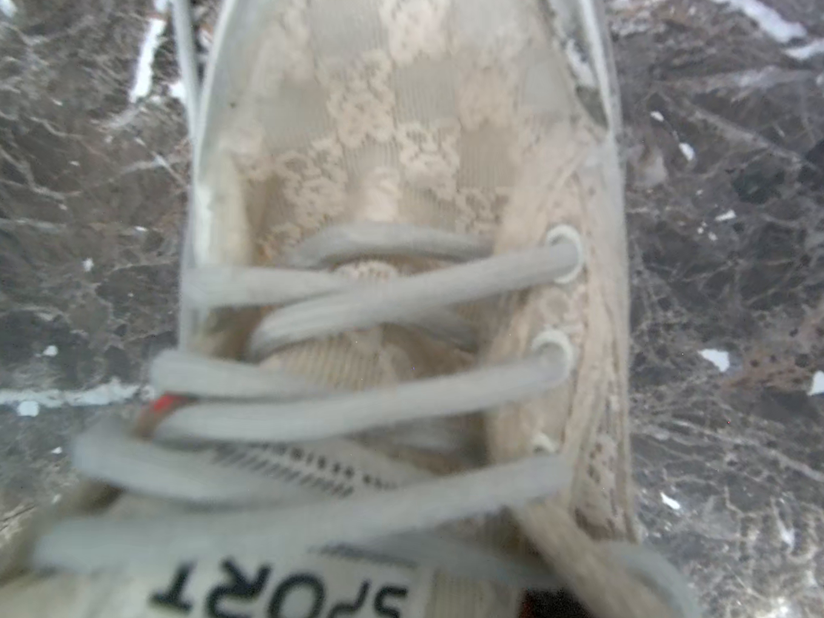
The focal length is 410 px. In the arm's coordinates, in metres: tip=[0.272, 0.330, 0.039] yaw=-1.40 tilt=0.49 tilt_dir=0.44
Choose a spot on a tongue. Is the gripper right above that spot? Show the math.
Tongue: pixel (273, 601)
Where the gripper would land: (450, 486)
Error right in the image: about -0.012 m
Error up in the image: about 0.019 m, after correcting for the viewing angle (in raw pixels, the point is below the landing spot)
Image right, in the arm's axes = (cos(yaw), sin(yaw)) = (cos(-1.40), sin(-1.40)) = (0.170, -0.985)
Image up, in the arm's axes = (-sin(yaw), cos(yaw)) = (0.985, 0.170)
Move = error right * image right + error up * image up = -0.012 * (0.170, -0.985) + 0.019 * (0.985, 0.170) = (0.017, 0.015) m
Goal = tip + move = (0.272, 0.330) + (0.017, 0.015) = (0.289, 0.345) m
Length of the move = sqrt(0.017^2 + 0.015^2) = 0.023 m
Lined up (within 0.02 m)? 0.023 >= 0.02, so no
